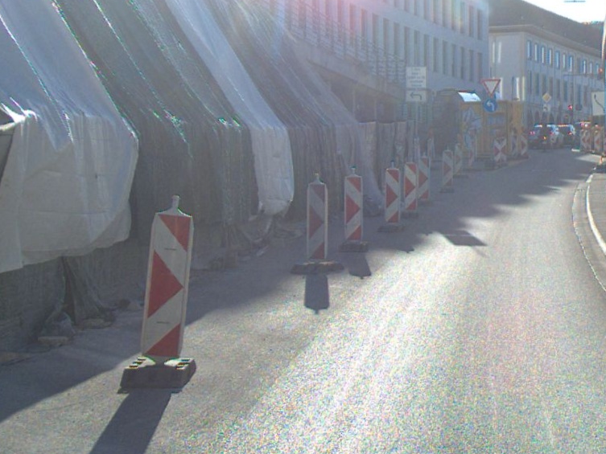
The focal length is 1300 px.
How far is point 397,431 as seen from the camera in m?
7.86

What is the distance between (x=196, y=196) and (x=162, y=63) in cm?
246

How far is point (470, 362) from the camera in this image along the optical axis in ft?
34.3

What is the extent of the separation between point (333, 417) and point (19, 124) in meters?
3.97

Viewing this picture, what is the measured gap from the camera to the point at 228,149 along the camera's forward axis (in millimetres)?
19054

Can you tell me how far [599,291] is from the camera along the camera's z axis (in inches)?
620

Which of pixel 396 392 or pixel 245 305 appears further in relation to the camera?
pixel 245 305

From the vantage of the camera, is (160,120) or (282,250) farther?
(282,250)

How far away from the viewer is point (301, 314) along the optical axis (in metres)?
13.7

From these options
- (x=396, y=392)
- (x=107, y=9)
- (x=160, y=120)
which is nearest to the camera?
(x=396, y=392)

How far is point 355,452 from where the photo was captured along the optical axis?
7.32 m

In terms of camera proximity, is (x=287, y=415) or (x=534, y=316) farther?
(x=534, y=316)

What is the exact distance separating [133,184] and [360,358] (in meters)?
4.28

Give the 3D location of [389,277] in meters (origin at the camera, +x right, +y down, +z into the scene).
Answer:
(1.15, 0.64, 17.27)

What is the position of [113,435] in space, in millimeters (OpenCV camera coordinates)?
(-1095, 1167, 7881)

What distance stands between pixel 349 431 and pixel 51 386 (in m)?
2.67

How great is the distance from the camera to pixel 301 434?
7.85 meters

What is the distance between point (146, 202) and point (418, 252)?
742 centimetres

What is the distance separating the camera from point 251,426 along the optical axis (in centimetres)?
808

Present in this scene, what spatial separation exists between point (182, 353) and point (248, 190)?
10.5m

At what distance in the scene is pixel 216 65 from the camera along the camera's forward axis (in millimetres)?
21612

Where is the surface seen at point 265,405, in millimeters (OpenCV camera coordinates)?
(-236, 1129, 8773)

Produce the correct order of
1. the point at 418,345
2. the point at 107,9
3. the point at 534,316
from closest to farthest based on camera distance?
the point at 418,345
the point at 534,316
the point at 107,9
